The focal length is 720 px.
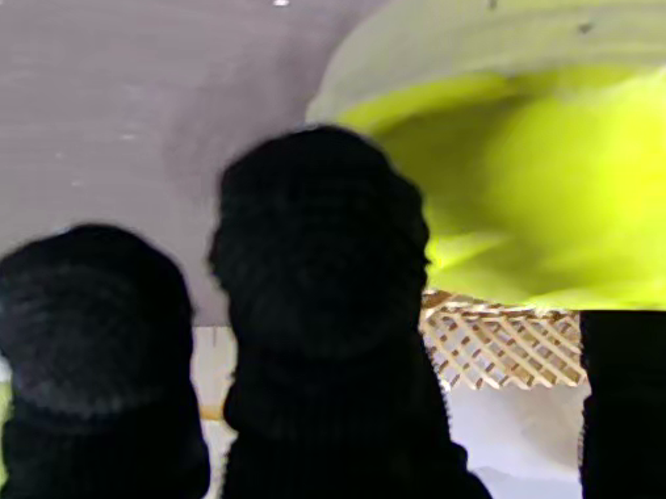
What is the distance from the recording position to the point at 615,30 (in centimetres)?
7.3

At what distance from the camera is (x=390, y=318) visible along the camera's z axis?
2.95 inches

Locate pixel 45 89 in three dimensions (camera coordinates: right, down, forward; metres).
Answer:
(-0.084, -0.048, 0.218)

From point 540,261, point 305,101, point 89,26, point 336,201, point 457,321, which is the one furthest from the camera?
point 457,321

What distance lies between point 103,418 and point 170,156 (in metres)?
0.193

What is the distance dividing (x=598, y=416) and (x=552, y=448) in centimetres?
56.4

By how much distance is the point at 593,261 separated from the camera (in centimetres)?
11.4

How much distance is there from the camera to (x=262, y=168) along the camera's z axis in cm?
7.3

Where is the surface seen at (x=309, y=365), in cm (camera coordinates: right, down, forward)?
(-0.2, 1.2, 7.7)

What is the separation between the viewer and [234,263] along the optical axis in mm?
74

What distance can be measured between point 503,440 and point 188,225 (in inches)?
16.53

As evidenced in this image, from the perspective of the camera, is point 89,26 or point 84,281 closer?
point 84,281

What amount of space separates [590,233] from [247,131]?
16.5 centimetres

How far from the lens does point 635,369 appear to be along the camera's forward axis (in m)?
0.140

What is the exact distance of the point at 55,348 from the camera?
7.9 cm

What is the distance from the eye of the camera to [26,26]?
0.616 ft

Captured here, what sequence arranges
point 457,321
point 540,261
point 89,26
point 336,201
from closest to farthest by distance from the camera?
point 336,201 < point 540,261 < point 89,26 < point 457,321

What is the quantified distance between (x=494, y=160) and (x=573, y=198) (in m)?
0.014

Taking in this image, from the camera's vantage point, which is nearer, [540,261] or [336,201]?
[336,201]

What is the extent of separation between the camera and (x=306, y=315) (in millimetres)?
72

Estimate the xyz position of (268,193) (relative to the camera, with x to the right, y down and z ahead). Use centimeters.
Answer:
(-0.6, -0.6, 7.2)

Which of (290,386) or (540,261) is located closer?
(290,386)

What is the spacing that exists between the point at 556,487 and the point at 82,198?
1.698 feet
